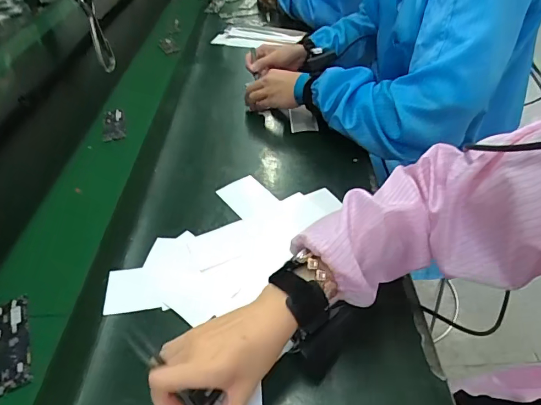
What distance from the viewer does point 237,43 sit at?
97.3 centimetres

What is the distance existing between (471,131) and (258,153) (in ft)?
1.095

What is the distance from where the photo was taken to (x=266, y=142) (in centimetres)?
71.3

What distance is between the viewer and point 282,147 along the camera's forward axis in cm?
67.6

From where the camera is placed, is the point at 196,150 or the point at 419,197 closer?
the point at 419,197

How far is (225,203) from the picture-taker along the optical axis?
0.588m

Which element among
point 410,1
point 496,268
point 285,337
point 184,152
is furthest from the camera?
point 184,152

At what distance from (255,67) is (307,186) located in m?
0.328

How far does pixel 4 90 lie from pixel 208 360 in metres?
1.616

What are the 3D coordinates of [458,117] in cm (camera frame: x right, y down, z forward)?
(25.7, -11.7, 55.5)

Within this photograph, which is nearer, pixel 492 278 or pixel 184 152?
pixel 492 278

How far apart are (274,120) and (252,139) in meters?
0.063

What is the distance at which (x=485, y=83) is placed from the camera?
0.538 metres

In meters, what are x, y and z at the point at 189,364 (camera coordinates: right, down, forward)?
(-0.065, 0.130, 0.323)

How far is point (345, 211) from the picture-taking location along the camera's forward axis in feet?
1.288

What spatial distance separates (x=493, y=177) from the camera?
0.985 feet

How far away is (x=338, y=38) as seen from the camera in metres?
0.808

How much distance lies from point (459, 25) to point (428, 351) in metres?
0.375

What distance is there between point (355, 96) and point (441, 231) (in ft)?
0.988

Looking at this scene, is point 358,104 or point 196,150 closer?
point 358,104

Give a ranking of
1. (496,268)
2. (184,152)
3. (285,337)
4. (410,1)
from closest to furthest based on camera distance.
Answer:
(496,268) < (285,337) < (410,1) < (184,152)

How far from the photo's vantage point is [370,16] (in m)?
0.816

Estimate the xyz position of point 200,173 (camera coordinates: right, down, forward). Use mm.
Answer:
(-111, -46, 642)
